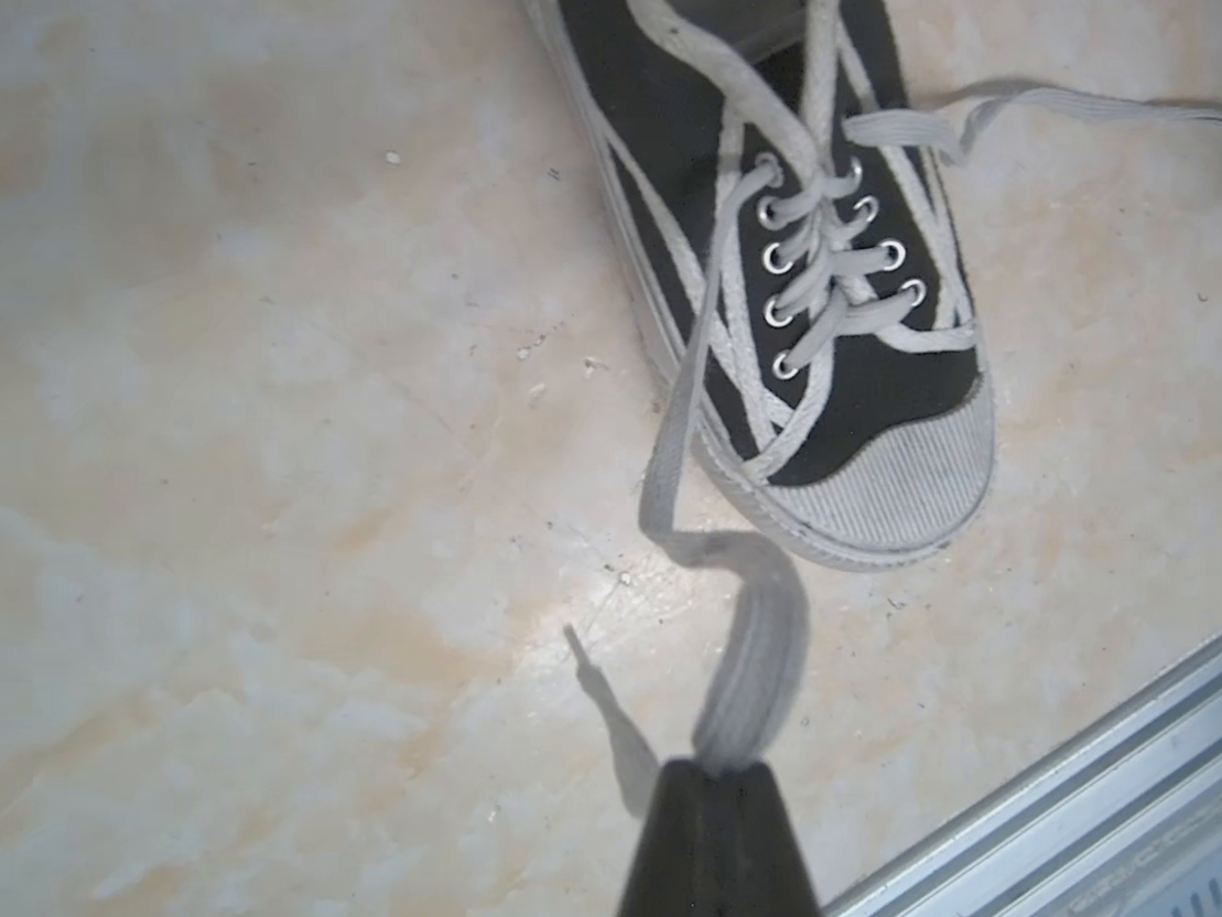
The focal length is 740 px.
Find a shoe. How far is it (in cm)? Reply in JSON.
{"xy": [862, 327], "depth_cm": 20.4}
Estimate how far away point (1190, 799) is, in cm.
32.9
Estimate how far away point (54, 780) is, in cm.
21.3
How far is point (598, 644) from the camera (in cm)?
24.7
